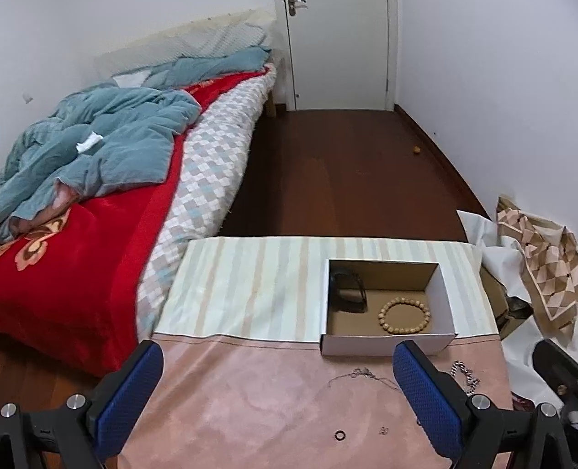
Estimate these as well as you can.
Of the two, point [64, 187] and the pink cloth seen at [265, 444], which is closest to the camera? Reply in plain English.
The pink cloth seen at [265, 444] is closest.

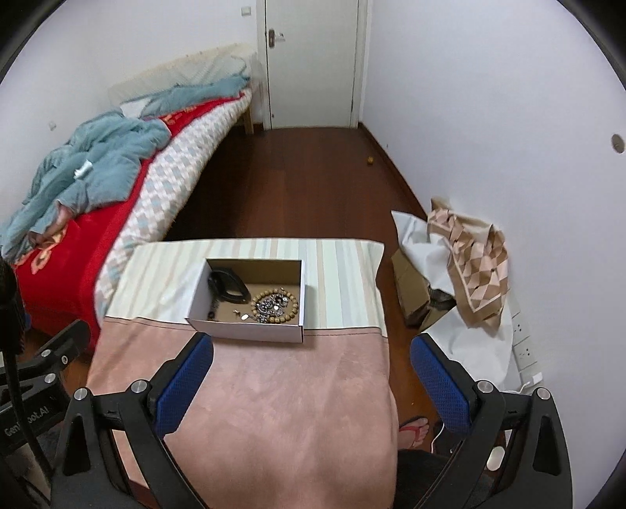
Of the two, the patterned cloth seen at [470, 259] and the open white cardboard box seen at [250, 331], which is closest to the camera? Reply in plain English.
The open white cardboard box is closest.

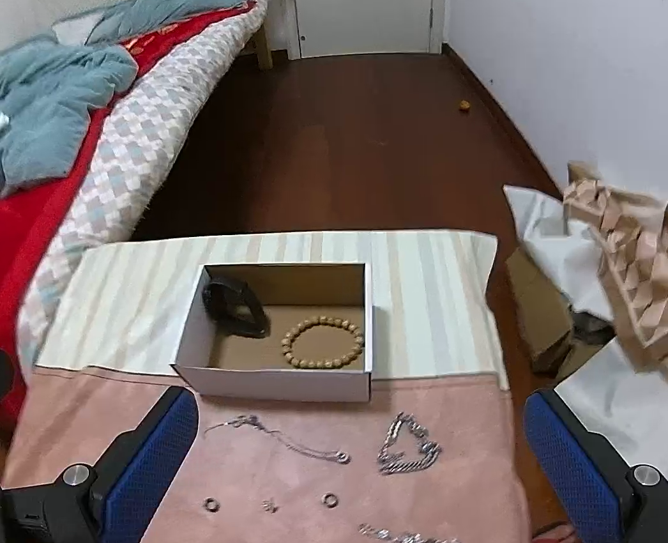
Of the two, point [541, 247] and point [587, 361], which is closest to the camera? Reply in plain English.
Point [587, 361] is closest.

